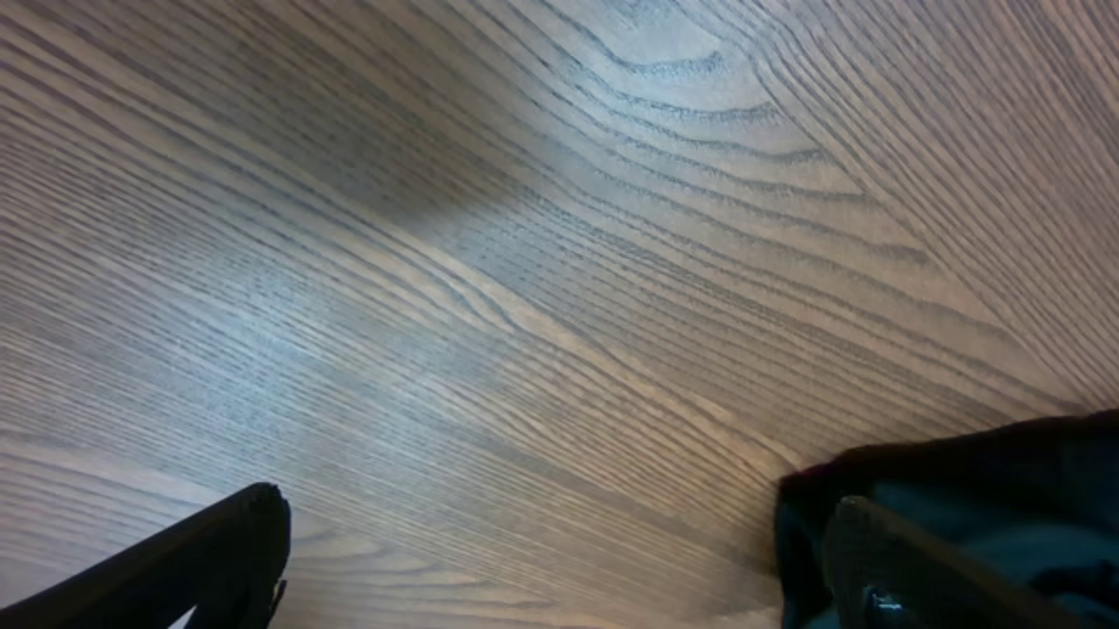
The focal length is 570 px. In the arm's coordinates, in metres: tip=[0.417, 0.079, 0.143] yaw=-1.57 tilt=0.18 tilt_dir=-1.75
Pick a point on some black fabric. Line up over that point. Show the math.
Black fabric: pixel (1007, 490)
Going straight down, the gripper lands at: (496, 226)
Gap right in the image ~ 0.279 m
Gap up in the image ~ -0.160 m
Image right, in the arm's axes = (cos(yaw), sin(yaw)) = (cos(-1.57), sin(-1.57)) = (0.001, -1.000)
Image up, in the arm's axes = (-sin(yaw), cos(yaw)) = (1.000, 0.001)
Move = gap right * image right + gap up * image up = 0.279 * (0.001, -1.000) + (-0.160) * (1.000, 0.001) = (-0.160, -0.279) m
New position = tip + move = (0.417, 0.079) + (-0.160, -0.279) = (0.257, -0.200) m
Distance to move = sqrt((-0.160)**2 + (-0.279)**2) = 0.322 m
Lined up before moving (within 0.02 m)? 0.322 >= 0.02, so no
